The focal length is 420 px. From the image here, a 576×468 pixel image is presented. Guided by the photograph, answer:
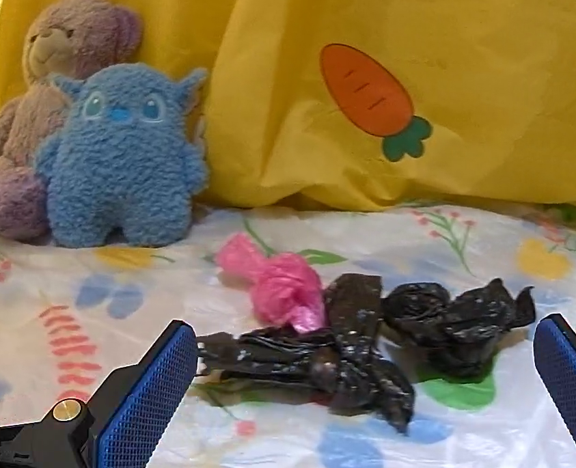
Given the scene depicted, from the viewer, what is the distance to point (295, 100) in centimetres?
44.5

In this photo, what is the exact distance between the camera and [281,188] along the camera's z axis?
0.45 meters

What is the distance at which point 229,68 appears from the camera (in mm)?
401

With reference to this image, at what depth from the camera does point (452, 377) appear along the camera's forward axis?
0.26 meters

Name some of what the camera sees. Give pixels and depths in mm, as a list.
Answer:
- pink plastic wad [279, 286]: 298 mm
- blue plush [126, 156]: 397 mm
- purple bear [50, 102]: 482 mm

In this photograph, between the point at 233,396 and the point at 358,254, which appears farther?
the point at 358,254

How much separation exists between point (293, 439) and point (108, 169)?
0.31m

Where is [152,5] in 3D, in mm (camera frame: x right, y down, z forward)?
(-202, -308, 495)

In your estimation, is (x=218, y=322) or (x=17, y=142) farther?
(x=17, y=142)

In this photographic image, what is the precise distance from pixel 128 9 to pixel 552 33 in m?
0.55

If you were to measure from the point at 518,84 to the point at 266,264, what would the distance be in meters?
0.31

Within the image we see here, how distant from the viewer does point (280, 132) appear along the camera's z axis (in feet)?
1.44

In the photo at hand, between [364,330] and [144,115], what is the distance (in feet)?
1.02

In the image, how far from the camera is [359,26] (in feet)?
1.42

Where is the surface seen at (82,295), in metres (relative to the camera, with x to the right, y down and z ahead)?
(-0.187, 0.056, 0.341)

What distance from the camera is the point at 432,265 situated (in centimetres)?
39.7

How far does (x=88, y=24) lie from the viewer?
1.523 feet

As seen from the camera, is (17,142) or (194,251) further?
(17,142)
